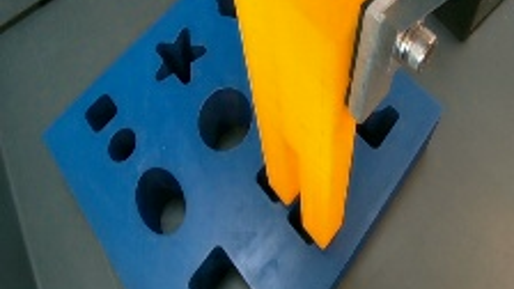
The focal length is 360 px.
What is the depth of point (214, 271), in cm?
26.5
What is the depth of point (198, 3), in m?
0.332
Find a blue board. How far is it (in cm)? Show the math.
Location: (168, 134)
Edge pixels: (83, 95), (344, 269)
Apparent span = √((344 − 83)² + (269 − 95)²) = 314 px
True span ≈ 23.7 cm
Distance from the camera = focal length × true span / apparent span = 360 × 23.7 / 314 = 27.2 cm
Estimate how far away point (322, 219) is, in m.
0.200
